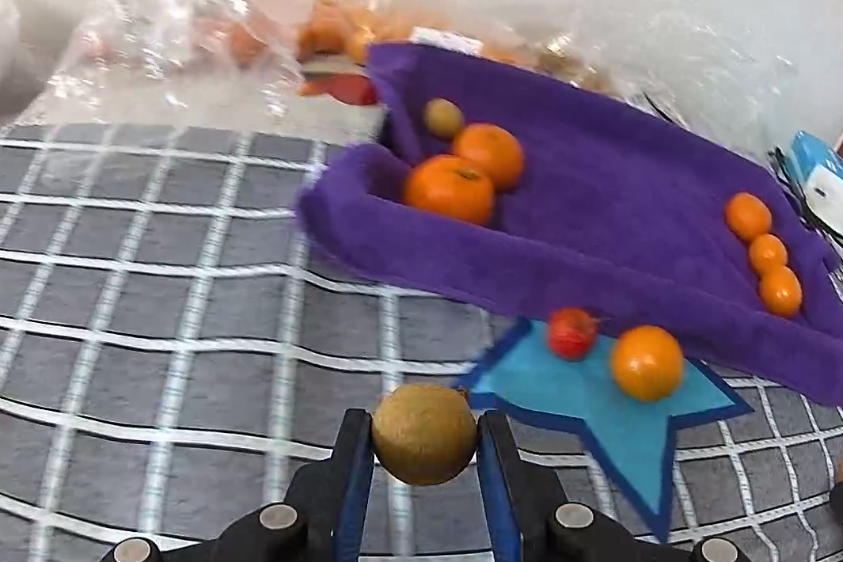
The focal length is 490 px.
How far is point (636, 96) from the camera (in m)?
0.364
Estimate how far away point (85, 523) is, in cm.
12.2
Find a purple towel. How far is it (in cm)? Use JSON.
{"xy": [613, 224], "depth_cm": 28.2}
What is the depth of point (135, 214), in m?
0.210
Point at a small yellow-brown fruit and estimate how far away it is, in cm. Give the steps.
Location: (424, 427)
Edge pixels: (372, 434), (476, 434)
Span in the image = 476 - 372 = 104 px
Physical span ~ 2.4 cm
Depth = focal length * physical span / span in the image = 490 * 2.4 / 104 = 11.3 cm
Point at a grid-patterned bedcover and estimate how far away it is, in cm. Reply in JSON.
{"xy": [108, 338], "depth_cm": 16.8}
